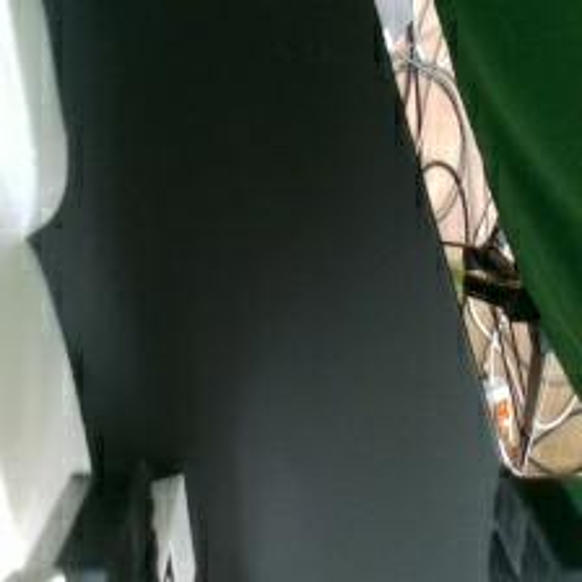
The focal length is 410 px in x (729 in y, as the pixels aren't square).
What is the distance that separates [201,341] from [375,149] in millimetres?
92

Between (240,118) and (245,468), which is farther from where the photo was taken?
(245,468)

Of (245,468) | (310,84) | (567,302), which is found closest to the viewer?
(310,84)

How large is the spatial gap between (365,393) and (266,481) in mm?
54

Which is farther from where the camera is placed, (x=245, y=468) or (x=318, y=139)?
(x=245, y=468)

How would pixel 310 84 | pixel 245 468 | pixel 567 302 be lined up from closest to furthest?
pixel 310 84, pixel 245 468, pixel 567 302

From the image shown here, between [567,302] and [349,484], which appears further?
[567,302]

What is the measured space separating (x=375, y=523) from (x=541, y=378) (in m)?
0.626

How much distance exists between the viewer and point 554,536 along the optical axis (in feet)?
0.236

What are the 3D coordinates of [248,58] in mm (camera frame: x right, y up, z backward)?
(-20, 53, -171)

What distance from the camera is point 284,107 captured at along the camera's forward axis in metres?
0.175

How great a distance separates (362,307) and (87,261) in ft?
0.404

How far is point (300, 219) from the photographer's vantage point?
183mm

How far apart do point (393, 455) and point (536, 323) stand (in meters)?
0.525

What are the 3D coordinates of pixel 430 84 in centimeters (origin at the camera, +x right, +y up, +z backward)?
(32.1, 27.0, -97.8)

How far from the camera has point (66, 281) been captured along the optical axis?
181 millimetres

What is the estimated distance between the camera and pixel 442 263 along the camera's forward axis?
189 millimetres

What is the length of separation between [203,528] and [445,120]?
0.938 metres

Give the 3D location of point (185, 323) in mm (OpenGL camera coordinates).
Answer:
(-50, -9, -187)

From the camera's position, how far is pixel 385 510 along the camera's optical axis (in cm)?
20.8

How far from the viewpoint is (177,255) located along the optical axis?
0.182m

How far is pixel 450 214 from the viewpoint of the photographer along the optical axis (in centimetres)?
103.0

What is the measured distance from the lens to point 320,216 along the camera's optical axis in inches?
7.20
